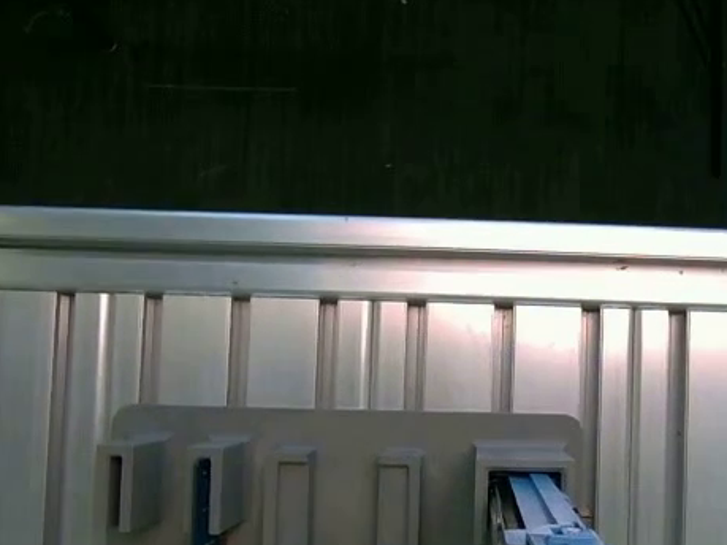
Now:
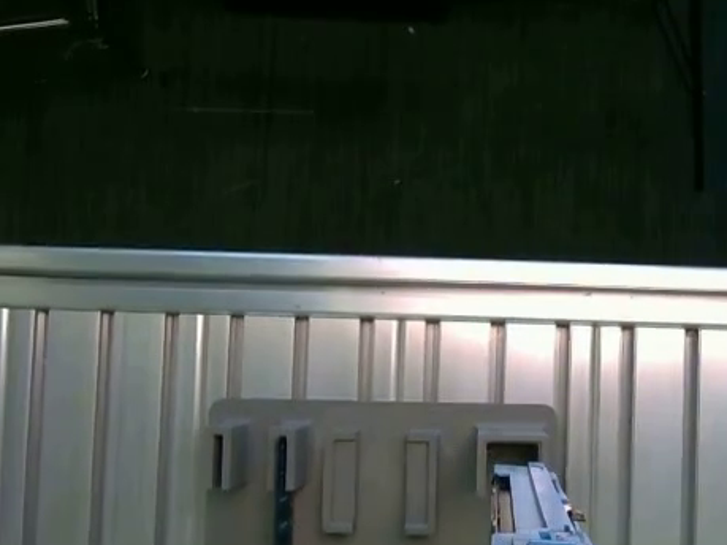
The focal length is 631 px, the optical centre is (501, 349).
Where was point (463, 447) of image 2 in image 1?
[455, 472]
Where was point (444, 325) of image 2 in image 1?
[432, 308]
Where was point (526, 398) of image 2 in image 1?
[542, 407]
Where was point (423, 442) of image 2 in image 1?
[401, 467]
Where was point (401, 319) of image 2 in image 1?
[374, 300]
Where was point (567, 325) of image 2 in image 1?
[597, 308]
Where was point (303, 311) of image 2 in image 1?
[242, 289]
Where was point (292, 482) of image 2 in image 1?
[217, 521]
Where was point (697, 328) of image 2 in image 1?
out of view
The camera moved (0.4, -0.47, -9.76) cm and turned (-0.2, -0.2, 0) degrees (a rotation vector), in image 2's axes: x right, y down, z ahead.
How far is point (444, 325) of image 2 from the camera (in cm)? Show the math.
Match in image 1: (432, 308)
Lens distortion: small
With the camera's turn undone = (432, 308) rotated by (0.2, 0.2, 0) degrees = (434, 306)
Disparity in y = 306 - 325 = -19 px
Pixels from centre = 306 - 349 = -43 px
Depth = (focal length * move down - pixels from centre * move ahead) / disparity = (631 * (-0.47) - (-43) * (-9.76)) / (-19) = (-296.57 - 419.68) / (-19) = -716.25 / (-19) = 37.7 cm
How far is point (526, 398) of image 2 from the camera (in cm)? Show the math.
Match in image 1: (542, 407)
Lens distortion: small
With the camera's turn undone = (542, 407) rotated by (0.2, 0.2, 0) degrees = (544, 405)
Disparity in x = 544 - 526 = 18 px
Pixels from centre = 544 - 501 = 43 px
Depth = (focal length * move right - pixels from centre * move ahead) / disparity = (631 * 0.4 - 43 * (-9.76)) / 18 = (252.4 - (-419.68)) / 18 = 672.08 / 18 = 37.3 cm
